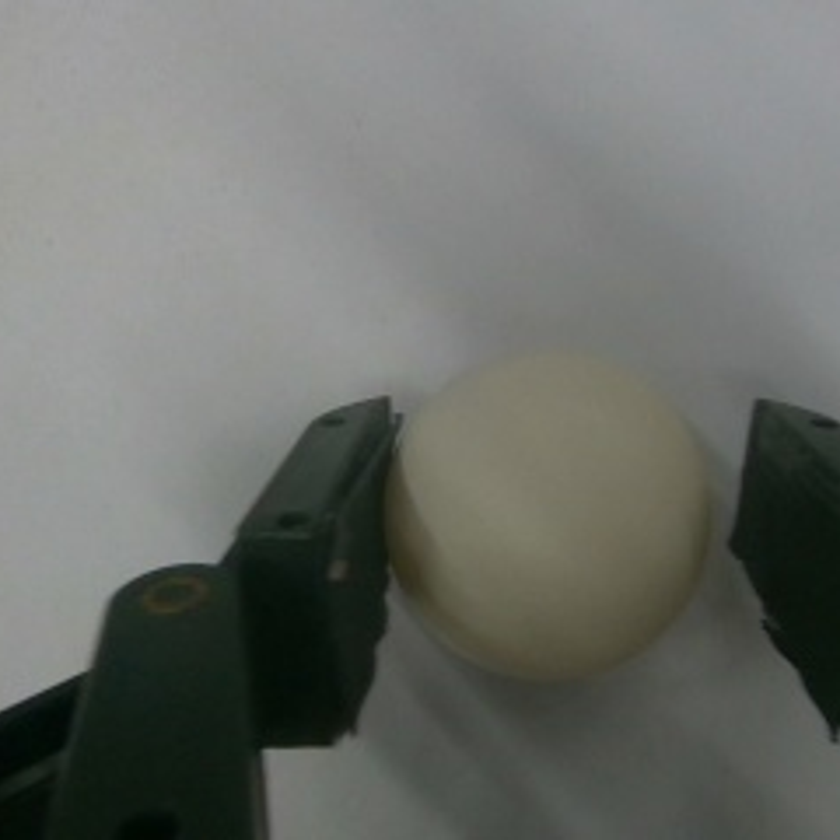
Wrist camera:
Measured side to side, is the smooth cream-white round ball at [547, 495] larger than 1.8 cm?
Yes.
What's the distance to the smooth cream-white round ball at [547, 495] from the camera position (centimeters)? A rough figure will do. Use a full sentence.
Looking through the camera, the smooth cream-white round ball at [547, 495] is about 8 cm away.
